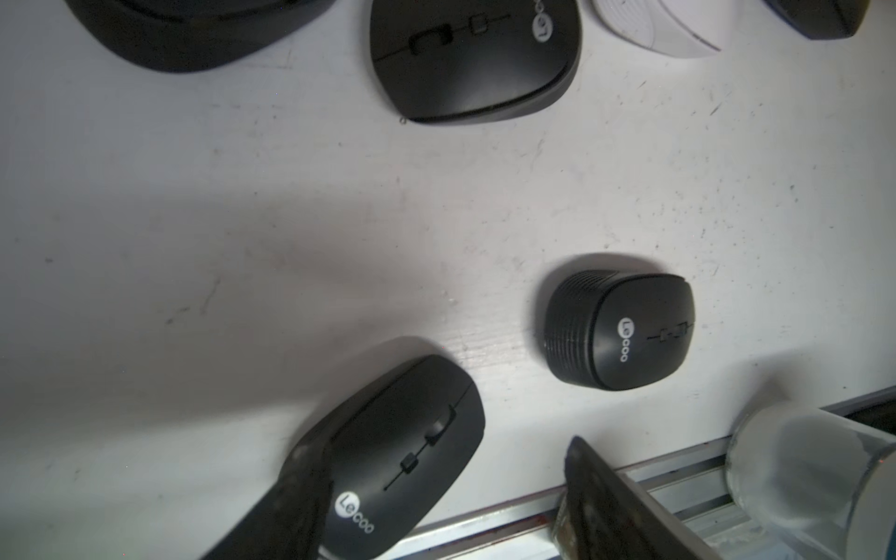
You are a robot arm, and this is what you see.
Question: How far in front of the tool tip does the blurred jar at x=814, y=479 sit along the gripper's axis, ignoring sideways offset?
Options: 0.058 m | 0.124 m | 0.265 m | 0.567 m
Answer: 0.058 m

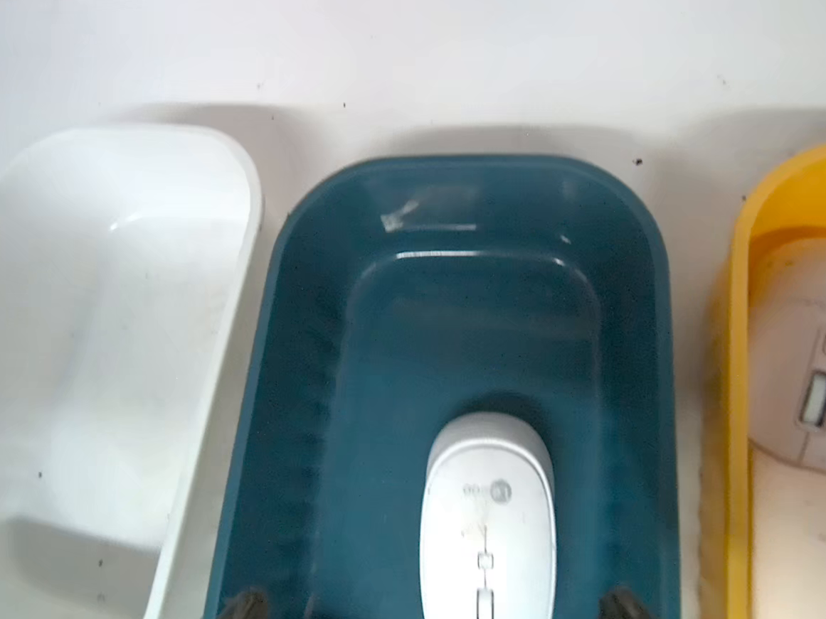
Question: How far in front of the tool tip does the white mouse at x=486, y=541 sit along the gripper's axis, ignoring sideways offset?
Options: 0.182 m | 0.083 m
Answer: 0.083 m

